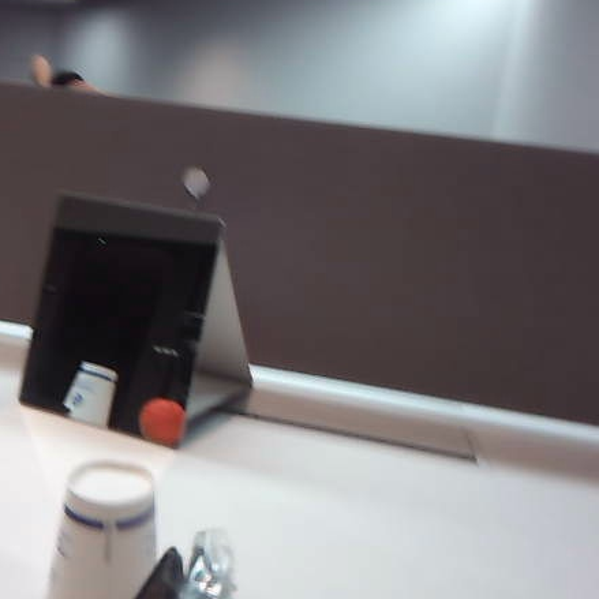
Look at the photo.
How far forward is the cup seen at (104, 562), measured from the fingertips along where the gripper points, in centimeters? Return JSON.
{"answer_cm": 16.9}

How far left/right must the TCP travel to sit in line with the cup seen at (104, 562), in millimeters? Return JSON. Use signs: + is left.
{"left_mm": 77}

